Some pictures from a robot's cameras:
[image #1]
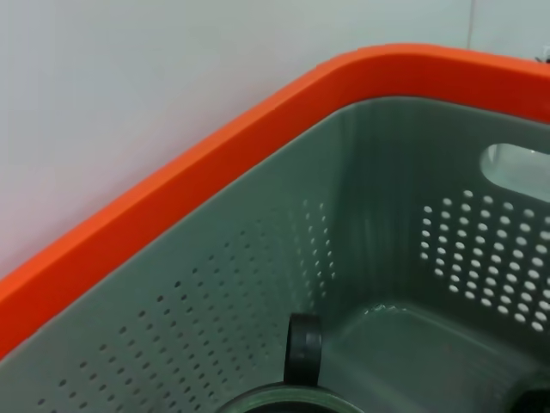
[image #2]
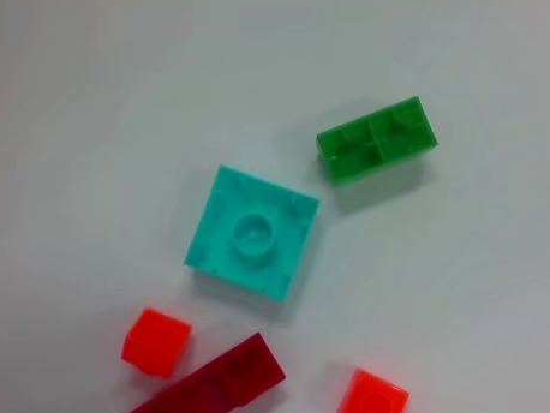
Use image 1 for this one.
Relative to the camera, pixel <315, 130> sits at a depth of 25.1cm.
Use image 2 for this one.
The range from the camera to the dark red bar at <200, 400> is 21.1cm.
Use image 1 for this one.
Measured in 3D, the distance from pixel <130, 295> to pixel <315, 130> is 11.3cm.
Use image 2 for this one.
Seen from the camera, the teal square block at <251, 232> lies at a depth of 22.0cm.
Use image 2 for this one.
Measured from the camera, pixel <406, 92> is 23.1cm away.
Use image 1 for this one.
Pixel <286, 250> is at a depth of 28.0cm.
